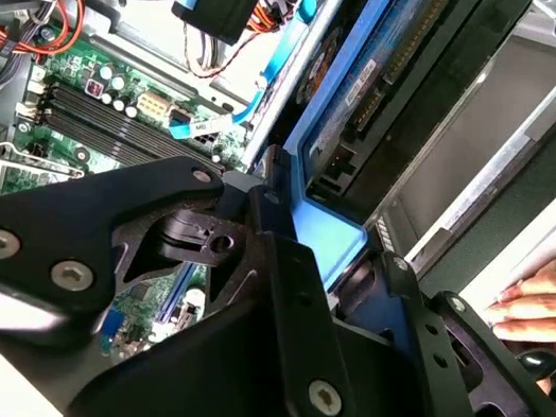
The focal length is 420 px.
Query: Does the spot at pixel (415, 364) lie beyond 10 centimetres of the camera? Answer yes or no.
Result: no
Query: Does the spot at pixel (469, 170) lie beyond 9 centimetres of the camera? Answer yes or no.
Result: yes
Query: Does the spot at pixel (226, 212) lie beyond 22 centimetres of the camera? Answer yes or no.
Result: no
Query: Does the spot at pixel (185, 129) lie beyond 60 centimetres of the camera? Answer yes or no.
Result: no
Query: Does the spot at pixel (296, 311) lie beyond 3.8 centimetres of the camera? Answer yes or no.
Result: yes
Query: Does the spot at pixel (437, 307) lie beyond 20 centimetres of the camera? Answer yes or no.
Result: no
